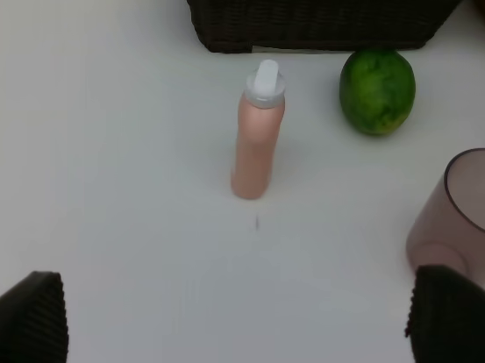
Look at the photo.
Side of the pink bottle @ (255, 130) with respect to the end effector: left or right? Looks like right.
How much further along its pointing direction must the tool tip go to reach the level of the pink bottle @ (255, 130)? Estimated 24.0 cm.
